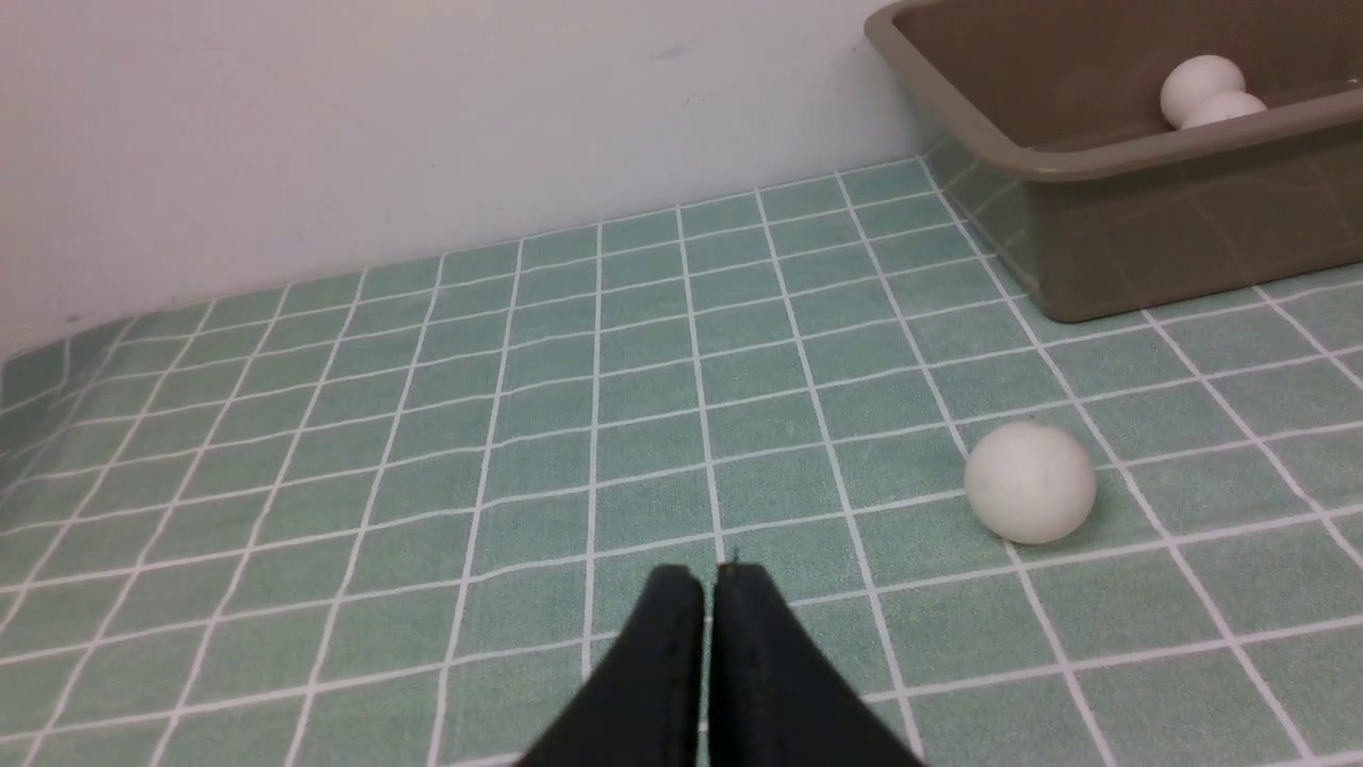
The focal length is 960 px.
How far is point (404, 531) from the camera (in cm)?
37.5
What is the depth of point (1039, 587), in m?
0.302
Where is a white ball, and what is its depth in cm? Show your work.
Pixel: (1029, 467)
Endpoints: (974, 510), (1087, 454)
Apparent size = √((1087 - 974)² + (510 - 454)²) = 126 px
Physical size ≈ 4.0 cm
Depth = focal length · physical size / apparent size = 960 · 4.0 / 126 = 30.5 cm
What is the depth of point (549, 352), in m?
0.458
